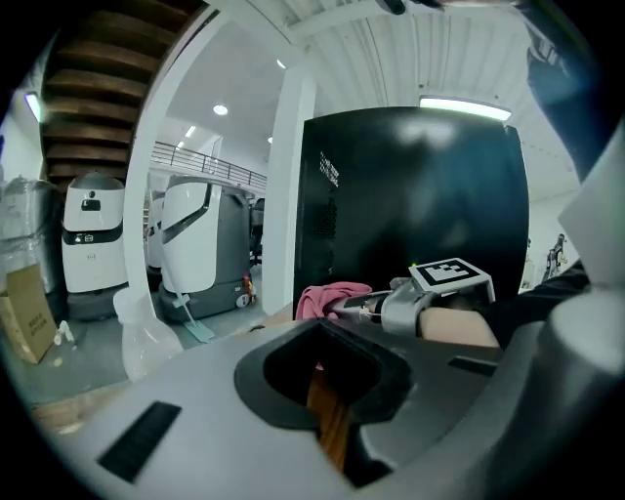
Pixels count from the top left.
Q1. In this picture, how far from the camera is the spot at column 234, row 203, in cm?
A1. Around 107.9 centimeters.

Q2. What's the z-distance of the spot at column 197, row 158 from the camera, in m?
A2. Around 4.246 meters.

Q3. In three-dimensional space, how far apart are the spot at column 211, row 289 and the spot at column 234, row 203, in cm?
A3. Around 69.8 centimeters.

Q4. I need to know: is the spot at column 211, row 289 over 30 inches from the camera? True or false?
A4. True.

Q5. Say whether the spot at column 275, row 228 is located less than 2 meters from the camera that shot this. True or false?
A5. True.

